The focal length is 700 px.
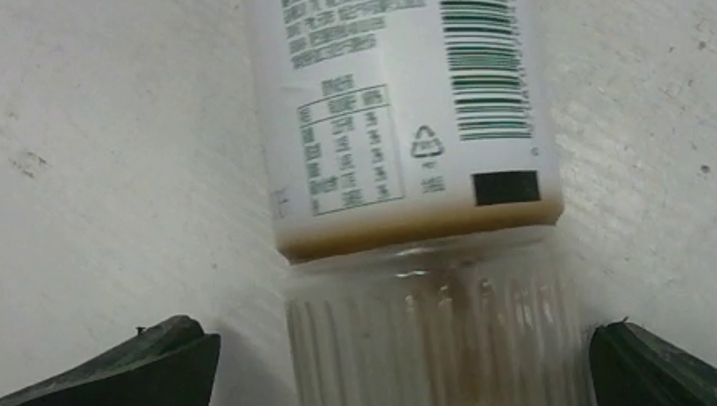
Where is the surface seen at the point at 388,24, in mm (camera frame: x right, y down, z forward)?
(5, -27, 106)

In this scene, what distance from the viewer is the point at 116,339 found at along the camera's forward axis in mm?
169

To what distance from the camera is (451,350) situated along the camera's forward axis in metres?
0.110

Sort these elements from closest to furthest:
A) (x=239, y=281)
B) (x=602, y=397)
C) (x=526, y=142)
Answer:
1. (x=526, y=142)
2. (x=602, y=397)
3. (x=239, y=281)

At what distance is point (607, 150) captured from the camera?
149 mm

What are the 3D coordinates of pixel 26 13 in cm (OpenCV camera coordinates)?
(-8.0, -4.5, 17.7)

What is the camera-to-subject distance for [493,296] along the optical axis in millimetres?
111

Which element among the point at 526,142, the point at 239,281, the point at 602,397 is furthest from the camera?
the point at 239,281

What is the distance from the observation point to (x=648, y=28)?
0.148 meters

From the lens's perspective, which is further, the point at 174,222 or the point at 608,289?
the point at 174,222

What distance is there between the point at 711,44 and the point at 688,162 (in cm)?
2.6

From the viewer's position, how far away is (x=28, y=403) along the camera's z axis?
9.5cm

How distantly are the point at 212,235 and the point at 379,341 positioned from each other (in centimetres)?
6.7

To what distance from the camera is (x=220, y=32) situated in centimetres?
16.7

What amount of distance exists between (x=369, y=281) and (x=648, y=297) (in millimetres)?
71

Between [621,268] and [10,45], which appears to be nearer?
[621,268]

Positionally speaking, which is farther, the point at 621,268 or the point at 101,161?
the point at 101,161

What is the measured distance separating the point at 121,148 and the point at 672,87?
127mm

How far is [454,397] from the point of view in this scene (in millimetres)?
110

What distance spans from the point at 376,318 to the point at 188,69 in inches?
3.41

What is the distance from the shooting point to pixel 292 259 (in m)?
0.115

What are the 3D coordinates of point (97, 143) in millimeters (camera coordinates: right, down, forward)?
(-62, -14, 172)

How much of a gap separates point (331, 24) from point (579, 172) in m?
0.069
